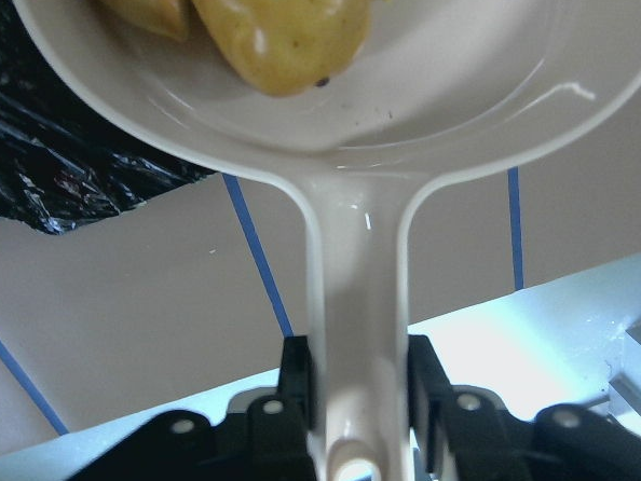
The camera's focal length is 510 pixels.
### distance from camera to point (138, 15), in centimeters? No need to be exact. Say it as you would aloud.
twenty centimetres

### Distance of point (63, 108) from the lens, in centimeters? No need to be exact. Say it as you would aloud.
twenty-seven centimetres

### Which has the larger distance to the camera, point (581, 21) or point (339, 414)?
point (581, 21)

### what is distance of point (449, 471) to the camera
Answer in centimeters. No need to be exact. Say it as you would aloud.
ten centimetres

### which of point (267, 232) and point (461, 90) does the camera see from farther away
point (267, 232)

